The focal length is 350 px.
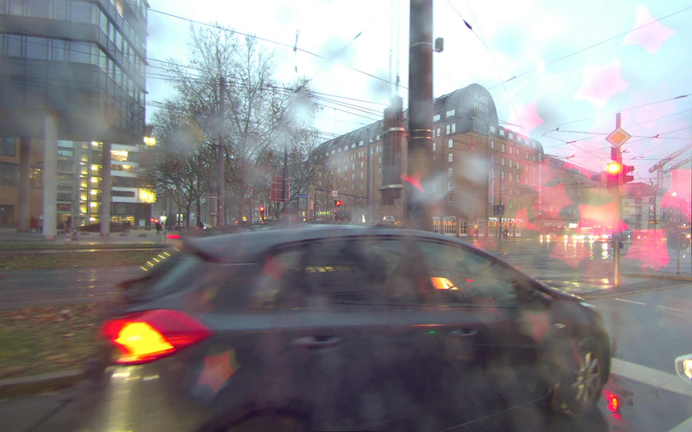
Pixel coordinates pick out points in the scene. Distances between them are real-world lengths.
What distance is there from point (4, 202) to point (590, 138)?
71618 mm

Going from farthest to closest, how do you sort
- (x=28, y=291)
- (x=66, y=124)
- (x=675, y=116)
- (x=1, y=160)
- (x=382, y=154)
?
(x=1, y=160), (x=66, y=124), (x=675, y=116), (x=28, y=291), (x=382, y=154)

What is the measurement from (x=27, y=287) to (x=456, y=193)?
221 ft

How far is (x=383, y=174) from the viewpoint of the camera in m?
6.02

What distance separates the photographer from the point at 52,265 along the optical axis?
1219cm

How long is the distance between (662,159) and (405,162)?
8033 millimetres

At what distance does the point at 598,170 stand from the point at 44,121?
3685cm

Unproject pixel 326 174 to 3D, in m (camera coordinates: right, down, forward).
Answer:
(-1.31, -2.51, 21.04)

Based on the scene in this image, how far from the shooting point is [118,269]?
11.0 m

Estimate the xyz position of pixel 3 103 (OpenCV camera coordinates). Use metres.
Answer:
(-26.89, -8.67, 27.67)

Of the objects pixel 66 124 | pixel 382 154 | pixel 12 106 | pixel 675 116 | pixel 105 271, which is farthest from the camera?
pixel 66 124

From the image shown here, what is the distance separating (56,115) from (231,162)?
13867mm

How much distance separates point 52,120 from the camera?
28622 millimetres

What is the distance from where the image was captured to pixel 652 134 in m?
9.39

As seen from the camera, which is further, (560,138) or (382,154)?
(560,138)

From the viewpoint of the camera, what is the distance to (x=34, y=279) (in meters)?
9.32

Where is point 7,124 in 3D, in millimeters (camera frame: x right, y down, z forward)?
(-31815, -8437, 33086)

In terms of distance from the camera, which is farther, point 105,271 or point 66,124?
point 66,124

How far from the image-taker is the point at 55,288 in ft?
26.9

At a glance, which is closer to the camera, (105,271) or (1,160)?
(105,271)

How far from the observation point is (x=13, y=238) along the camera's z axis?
26276mm

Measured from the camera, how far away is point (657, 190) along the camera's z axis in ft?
30.8

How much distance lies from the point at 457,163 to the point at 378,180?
66.9m
